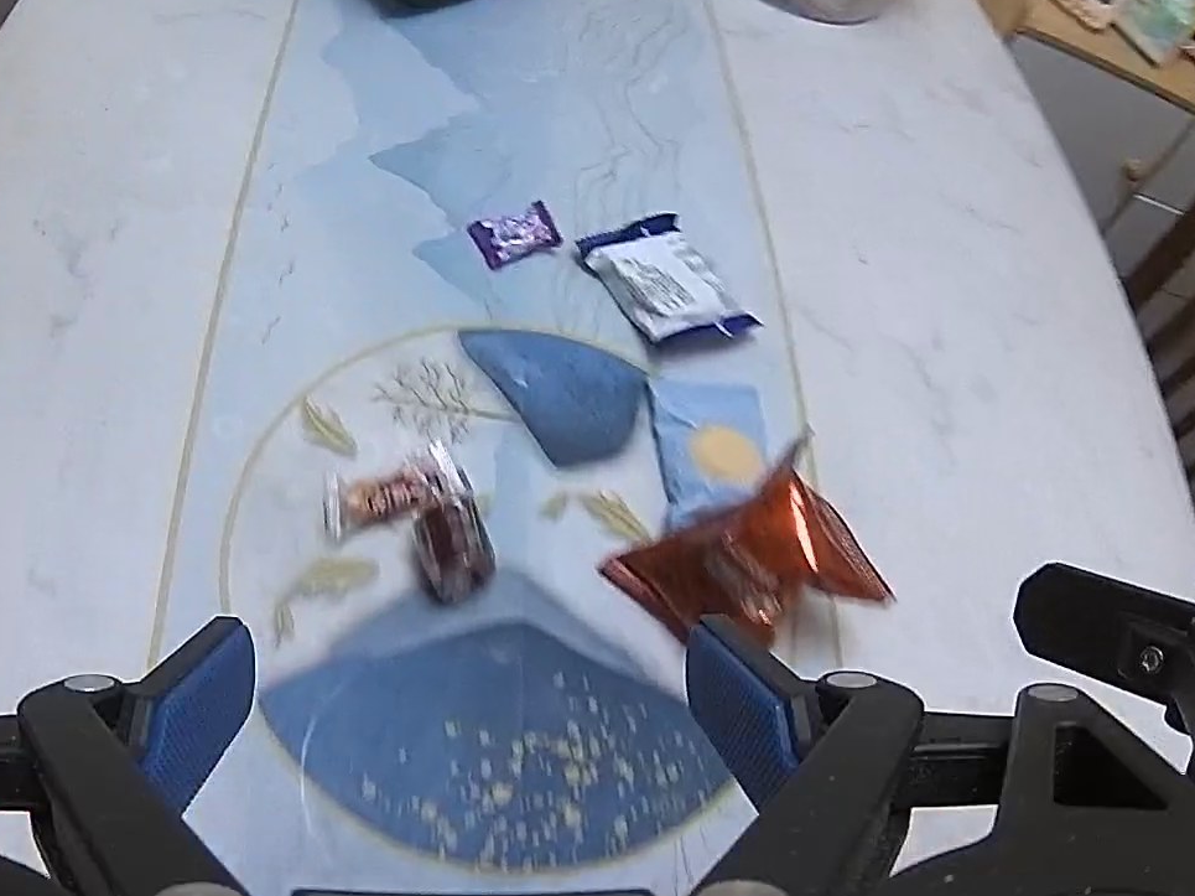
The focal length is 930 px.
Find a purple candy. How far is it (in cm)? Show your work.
Position in the image: (526, 232)
Opposite edges: (478, 248), (552, 220)
Size in the image = sqrt((552 - 478)^2 + (248 - 220)^2) = 79 px
Physical size: about 4.1 cm
Distance = focal length * physical size / size in the image = 930 * 4.1 / 79 = 48.3 cm
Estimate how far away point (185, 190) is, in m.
0.46
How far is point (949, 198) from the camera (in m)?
0.57
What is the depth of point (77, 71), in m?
0.49
